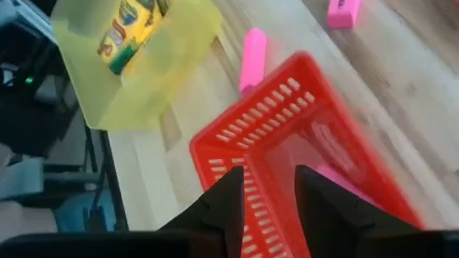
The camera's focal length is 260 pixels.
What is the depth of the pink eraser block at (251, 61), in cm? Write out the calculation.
Real size ≈ 2.1 cm
Edges: (242, 60), (264, 63)
Apparent size = sqrt((264 - 242)^2 + (63 - 60)^2) = 22 px
Depth = focal length * real size / apparent size = 260 * 2.1 / 22 = 24.8 cm
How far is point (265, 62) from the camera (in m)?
0.249
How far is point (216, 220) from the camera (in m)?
0.063
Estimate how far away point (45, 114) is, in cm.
235.9
